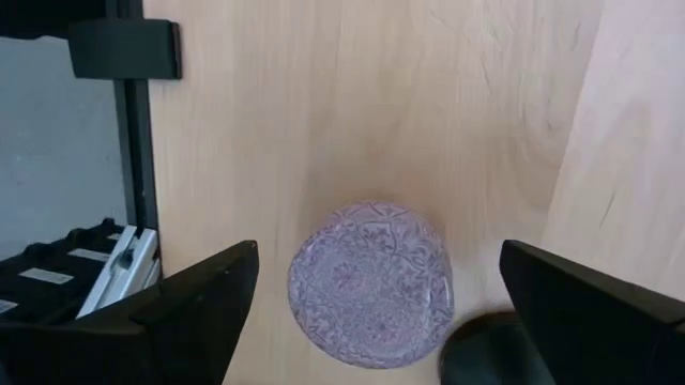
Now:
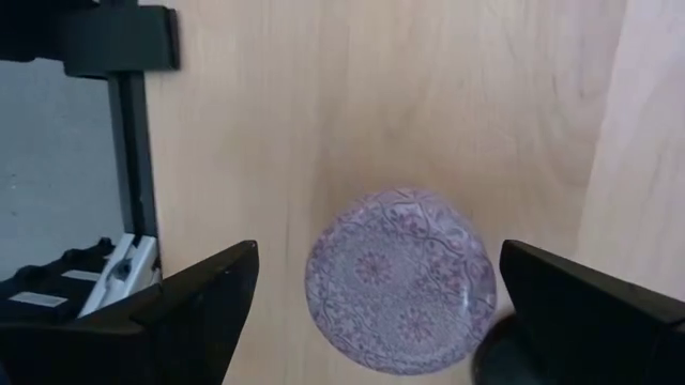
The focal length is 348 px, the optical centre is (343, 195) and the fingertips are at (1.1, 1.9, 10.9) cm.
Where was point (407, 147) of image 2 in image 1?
[387, 163]
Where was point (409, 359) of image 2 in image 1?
[375, 356]
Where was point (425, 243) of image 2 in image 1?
[392, 258]
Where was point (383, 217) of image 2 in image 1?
[357, 234]
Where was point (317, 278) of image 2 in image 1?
[297, 282]
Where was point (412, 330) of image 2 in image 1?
[379, 332]
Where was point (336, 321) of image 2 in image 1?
[313, 320]
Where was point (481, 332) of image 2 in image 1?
[438, 336]
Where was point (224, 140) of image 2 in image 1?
[221, 145]
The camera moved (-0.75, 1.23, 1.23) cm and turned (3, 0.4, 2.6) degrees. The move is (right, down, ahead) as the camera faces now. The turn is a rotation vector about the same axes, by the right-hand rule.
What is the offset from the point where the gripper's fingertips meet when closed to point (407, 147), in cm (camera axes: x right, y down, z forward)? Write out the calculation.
Match in image 1: (387, 163)
Lens distortion: small
Without the rotation = (387, 163) rotated by (-3, -0.4, -2.6) degrees = (383, 179)
Disparity in y = 179 − 147 = 32 px
Pixels from centre = 179 − 195 = -16 px
Depth = (focal length × move down − pixels from centre × move ahead) ÷ disparity = (348 × 1.23 − (-16) × 1.23) ÷ 32 = (428.04 − (-19.68)) ÷ 32 = 447.72 ÷ 32 = 14.0 cm
Right of the camera = (x − centre x) × depth ÷ focal length = (407 − 343) × 14.0 ÷ 348 = 2.6 cm
Down from the camera = (y − centre y) × depth ÷ focal length = (147 − 195) × 14.0 ÷ 348 = -1.9 cm
From the fingertips = (right, down, depth) − fingertips = (2.6, -1.9, 14.0) − (1.1, 1.9, 10.9) = (1.5, -3.8, 3.1) cm
Between the fingers? no
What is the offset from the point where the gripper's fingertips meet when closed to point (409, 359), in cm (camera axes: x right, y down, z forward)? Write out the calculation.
Match in image 1: (375, 356)
Lens distortion: small
Without the rotation = (375, 356) rotated by (-3, -0.4, -2.6) degrees = (381, 377)
Disparity in x = 381 − 409 = -28 px
Pixels from centre = 381 − 343 = 38 px
Depth = (focal length × move right − pixels from centre × move ahead) ÷ disparity = (348 × (-0.75) − 38 × 1.23) ÷ (-28) = (-261 − 46.74) ÷ (-28) = -307.74 ÷ (-28) = 11.0 cm
Right of the camera = (x − centre x) × depth ÷ focal length = (409 − 343) × 11.0 ÷ 348 = 2.1 cm
Down from the camera = (y − centre y) × depth ÷ focal length = (359 − 195) × 11.0 ÷ 348 = 5.2 cm
From the fingertips = (right, down, depth) − fingertips = (2.1, 5.2, 11.0) − (1.1, 1.9, 10.9) = (1.0, 3.3, 0.1) cm
Between the fingers? no
